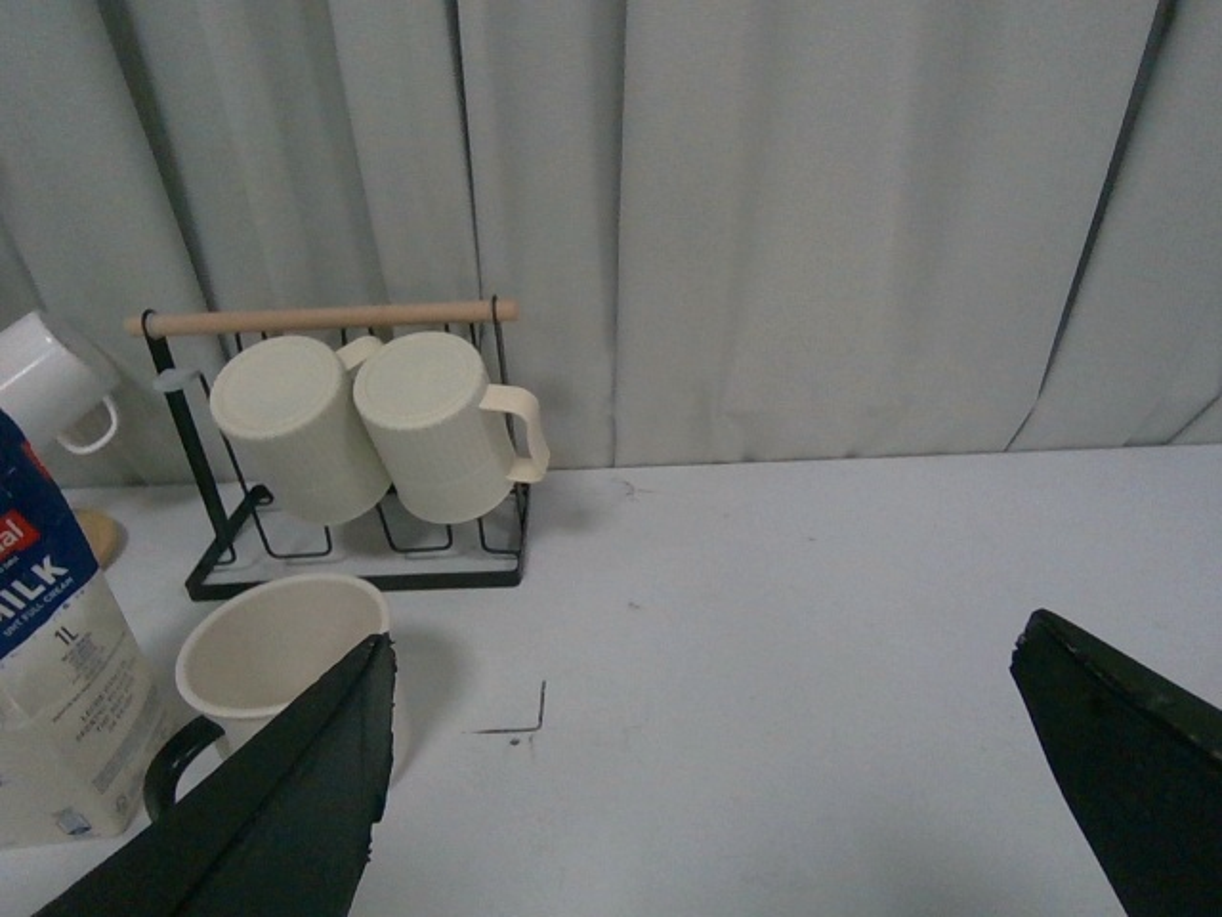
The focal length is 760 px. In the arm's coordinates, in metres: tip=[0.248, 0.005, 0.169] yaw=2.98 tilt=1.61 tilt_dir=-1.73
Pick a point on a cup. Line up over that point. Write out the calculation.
Cup: pixel (430, 405)
Going straight down, the gripper lands: below the image
Gap right in the image ~ -0.111 m
Gap up in the image ~ 0.303 m
Image right, in the arm's axes = (cos(yaw), sin(yaw)) = (cos(2.98), sin(2.98)) = (-0.987, 0.161)
Image up, in the arm's axes = (-sin(yaw), cos(yaw)) = (-0.161, -0.987)
Move = gap right * image right + gap up * image up = -0.111 * (-0.987, 0.161) + 0.303 * (-0.161, -0.987) = (0.061, -0.317) m
Goal = tip + move = (0.248, 0.005) + (0.061, -0.317) = (0.309, -0.312) m
Length of the move = sqrt(0.061**2 + (-0.317)**2) = 0.323 m
Already lined up (within 0.02 m)? 0.323 >= 0.02, so no
